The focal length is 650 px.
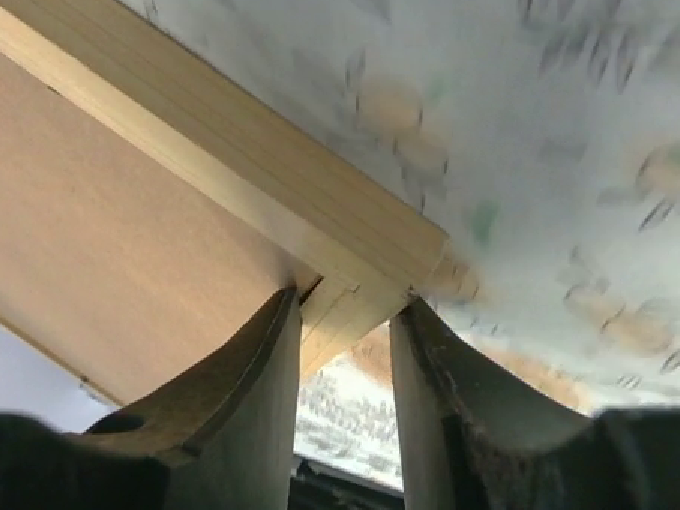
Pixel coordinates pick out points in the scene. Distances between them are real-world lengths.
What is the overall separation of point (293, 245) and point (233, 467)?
6.2 cm

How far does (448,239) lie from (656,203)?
0.041 metres

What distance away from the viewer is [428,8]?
0.085m

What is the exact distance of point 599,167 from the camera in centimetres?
9.1

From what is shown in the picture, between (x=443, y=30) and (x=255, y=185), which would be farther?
(x=255, y=185)

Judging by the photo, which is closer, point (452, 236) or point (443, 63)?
point (443, 63)

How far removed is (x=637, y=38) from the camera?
0.073m

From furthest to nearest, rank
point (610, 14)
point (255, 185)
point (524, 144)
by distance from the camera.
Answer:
point (255, 185), point (524, 144), point (610, 14)

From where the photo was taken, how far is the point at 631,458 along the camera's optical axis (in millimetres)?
32

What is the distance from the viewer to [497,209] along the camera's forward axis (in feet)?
0.360

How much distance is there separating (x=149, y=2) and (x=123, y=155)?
0.141ft

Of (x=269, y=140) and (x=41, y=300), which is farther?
(x=41, y=300)

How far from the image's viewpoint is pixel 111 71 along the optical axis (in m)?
0.115

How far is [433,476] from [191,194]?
8.9 centimetres

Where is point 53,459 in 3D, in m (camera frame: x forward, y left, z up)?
(0.036, 0.015, -0.011)

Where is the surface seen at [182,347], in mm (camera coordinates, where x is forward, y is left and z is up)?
(243, 58, -34)

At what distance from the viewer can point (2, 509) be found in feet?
0.104

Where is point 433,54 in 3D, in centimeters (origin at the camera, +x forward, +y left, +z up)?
(9.1, -1.3, 2.8)

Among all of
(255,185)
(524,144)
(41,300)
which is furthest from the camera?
(41,300)

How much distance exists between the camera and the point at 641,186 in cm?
9.0

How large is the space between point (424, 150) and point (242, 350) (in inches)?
1.73

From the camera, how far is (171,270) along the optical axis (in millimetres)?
186
